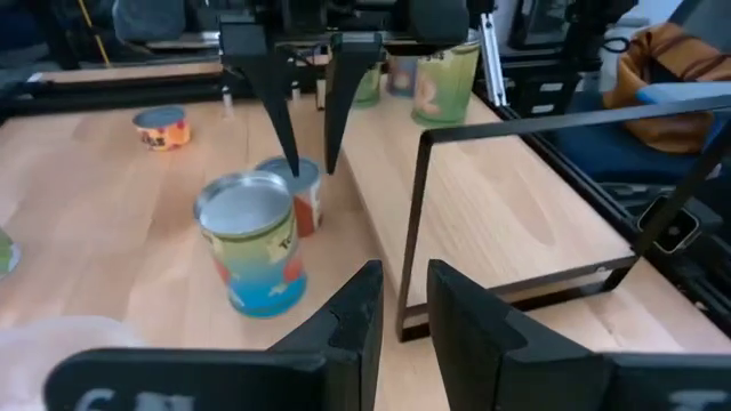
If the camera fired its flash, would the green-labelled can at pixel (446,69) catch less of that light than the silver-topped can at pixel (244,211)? Yes.
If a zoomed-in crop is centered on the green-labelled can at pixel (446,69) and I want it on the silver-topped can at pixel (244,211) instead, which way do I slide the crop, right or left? Left.
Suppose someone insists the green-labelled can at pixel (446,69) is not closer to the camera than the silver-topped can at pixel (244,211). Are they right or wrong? Right.
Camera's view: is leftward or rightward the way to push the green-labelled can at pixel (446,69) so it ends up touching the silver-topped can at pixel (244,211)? Leftward.
